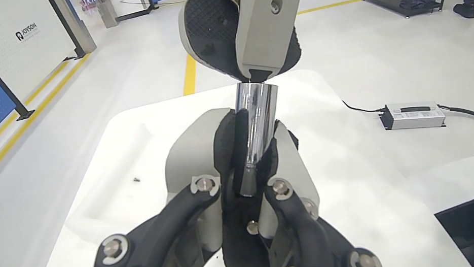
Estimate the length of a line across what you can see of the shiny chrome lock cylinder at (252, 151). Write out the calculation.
True size ≈ 5.0 cm
Endpoints: (250, 195), (257, 83)
Size in pixels = √((257 − 250)² + (195 − 83)²) = 112 px
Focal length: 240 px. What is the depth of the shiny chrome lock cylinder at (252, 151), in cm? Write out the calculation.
Distance = focal length × true size / size in pixels = 240 × 5.0 / 112 = 10.7 cm
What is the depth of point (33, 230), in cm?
123.7
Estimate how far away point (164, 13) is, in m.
4.34
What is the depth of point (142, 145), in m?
0.54
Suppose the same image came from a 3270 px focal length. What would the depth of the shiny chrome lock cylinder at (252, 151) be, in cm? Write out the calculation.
Distance = focal length × true size / size in pixels = 3270 × 5.0 / 112 = 146.0 cm
